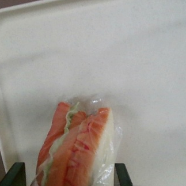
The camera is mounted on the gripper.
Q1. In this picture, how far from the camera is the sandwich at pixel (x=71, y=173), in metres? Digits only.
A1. 0.147

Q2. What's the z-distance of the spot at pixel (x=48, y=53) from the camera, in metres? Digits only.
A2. 0.214

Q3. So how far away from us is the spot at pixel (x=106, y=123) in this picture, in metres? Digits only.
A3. 0.183

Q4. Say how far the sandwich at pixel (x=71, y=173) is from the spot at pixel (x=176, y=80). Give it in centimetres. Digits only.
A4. 13.1

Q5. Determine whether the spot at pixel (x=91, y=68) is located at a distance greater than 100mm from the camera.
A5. Yep.

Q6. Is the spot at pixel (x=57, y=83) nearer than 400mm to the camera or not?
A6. Yep.

